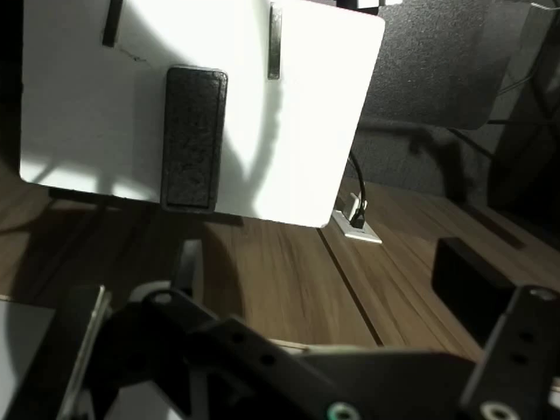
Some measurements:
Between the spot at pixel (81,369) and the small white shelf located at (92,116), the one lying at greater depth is the small white shelf located at (92,116).
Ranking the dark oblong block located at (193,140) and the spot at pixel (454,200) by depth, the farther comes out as the spot at pixel (454,200).
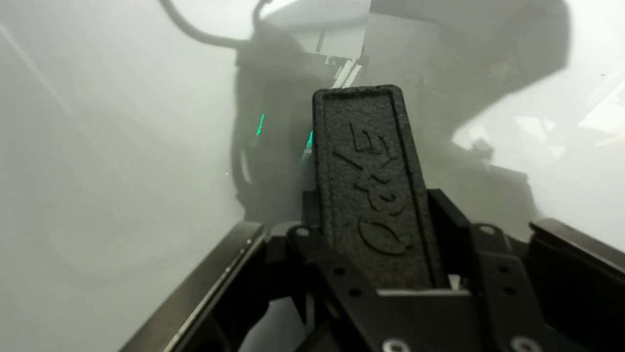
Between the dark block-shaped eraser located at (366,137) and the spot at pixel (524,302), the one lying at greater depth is the dark block-shaped eraser located at (366,137).
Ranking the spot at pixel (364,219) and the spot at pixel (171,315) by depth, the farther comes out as the spot at pixel (364,219).
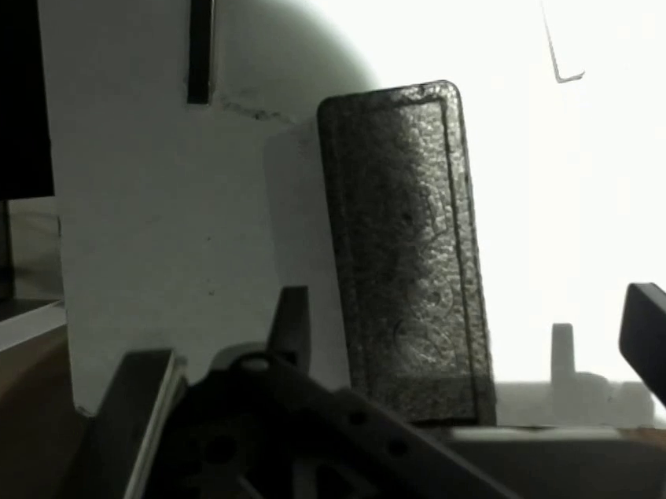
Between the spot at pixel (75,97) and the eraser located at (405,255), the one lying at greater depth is the spot at pixel (75,97).
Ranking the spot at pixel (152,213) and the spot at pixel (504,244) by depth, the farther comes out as the spot at pixel (152,213).
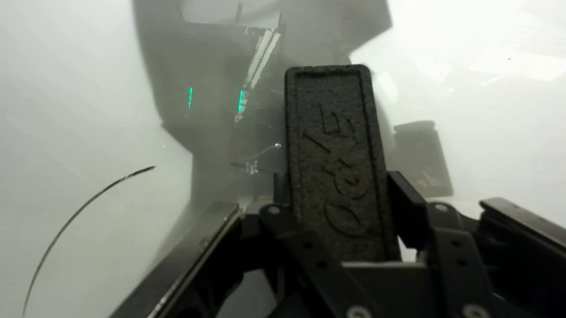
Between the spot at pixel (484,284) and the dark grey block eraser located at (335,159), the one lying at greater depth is the dark grey block eraser located at (335,159).
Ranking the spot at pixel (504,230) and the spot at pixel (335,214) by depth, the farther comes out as the spot at pixel (335,214).
